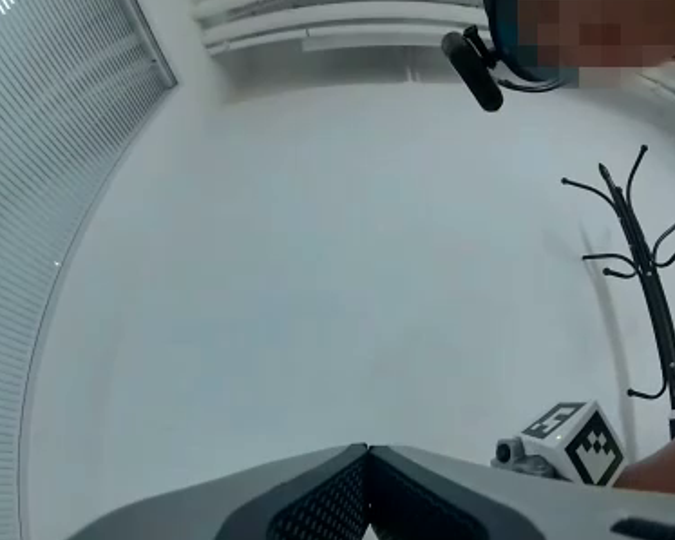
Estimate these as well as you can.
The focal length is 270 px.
### The surface at [547, 156]: more than 200cm from the lens or not?
No

### The surface at [440, 115]: more than 200cm from the lens or not?
No

### The surface at [379, 374]: more than 28cm from the lens or not?
Yes

### The surface at [174, 283]: more than 80cm from the lens or not?
Yes

### The surface at [266, 131]: more than 80cm from the lens or not?
Yes

### The surface at [565, 263]: more than 40cm from the lens or not?
Yes

### Quick one: depth of the surface at [359, 69] (centimetres)? No need to be exact. Leave out the unit.
154

### How far off is the surface at [266, 131] from the surface at [565, 263] (centimetres)? No need to be exact. Leave out the unit.
140

